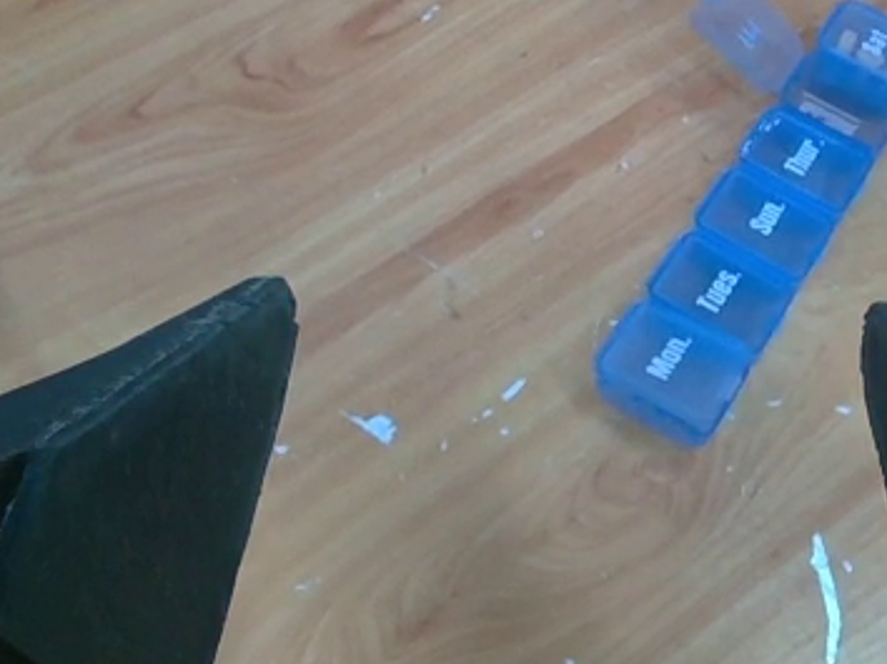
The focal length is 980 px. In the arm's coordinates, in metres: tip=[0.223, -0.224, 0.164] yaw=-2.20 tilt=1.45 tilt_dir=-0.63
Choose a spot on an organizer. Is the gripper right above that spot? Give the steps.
Organizer: at (682, 349)
Going straight down, the gripper lands at: (567, 552)
Gap right in the picture ≈ 0.031 m
Gap up in the picture ≈ 0.049 m
Picture right, in the arm's axes = (cos(yaw), sin(yaw)) = (cos(-2.20), sin(-2.20)) = (-0.589, -0.808)
Picture up, in the arm's axes = (-sin(yaw), cos(yaw)) = (0.808, -0.589)
Move = gap right * picture right + gap up * picture up = 0.031 * (-0.589, -0.808) + 0.049 * (0.808, -0.589) = (0.021, -0.054) m
Target = tip + move = (0.223, -0.224) + (0.021, -0.054) = (0.244, -0.278) m
Length of the move = sqrt(0.021^2 + (-0.054)^2) = 0.058 m
Lined up (within 0.02 m)? 0.058 >= 0.02, so no
